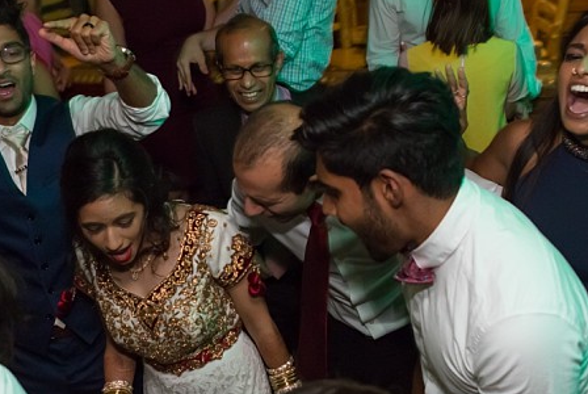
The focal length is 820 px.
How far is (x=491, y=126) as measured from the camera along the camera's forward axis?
2840 millimetres

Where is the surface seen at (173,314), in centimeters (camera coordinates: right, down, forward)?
(-27, 26, 187)

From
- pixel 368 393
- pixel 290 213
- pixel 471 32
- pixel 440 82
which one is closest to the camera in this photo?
pixel 368 393

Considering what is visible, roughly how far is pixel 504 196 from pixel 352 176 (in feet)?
2.42

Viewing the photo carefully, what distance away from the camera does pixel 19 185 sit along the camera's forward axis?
2029 mm

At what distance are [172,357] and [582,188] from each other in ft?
3.37

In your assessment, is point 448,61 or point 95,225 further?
point 448,61

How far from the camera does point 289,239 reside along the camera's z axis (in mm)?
2086

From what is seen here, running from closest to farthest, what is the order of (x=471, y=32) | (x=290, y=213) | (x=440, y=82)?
(x=440, y=82) → (x=290, y=213) → (x=471, y=32)

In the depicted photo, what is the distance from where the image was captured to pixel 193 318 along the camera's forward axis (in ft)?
6.19

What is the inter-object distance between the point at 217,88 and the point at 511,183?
1.70m

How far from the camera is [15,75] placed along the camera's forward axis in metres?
2.02

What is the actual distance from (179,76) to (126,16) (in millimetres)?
377

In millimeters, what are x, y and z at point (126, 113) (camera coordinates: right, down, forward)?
(-428, -214, 2106)

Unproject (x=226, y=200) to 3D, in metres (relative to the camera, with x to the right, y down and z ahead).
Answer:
(-0.21, 0.01, 2.52)

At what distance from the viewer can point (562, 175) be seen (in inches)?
76.4

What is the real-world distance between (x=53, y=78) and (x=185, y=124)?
493 millimetres

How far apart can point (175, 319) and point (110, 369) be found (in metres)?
0.32

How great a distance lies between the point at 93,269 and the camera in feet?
6.48

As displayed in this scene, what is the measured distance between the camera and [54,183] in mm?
2034

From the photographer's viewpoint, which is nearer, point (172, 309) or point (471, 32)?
point (172, 309)

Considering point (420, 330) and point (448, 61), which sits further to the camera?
point (448, 61)

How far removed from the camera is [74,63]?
6119mm
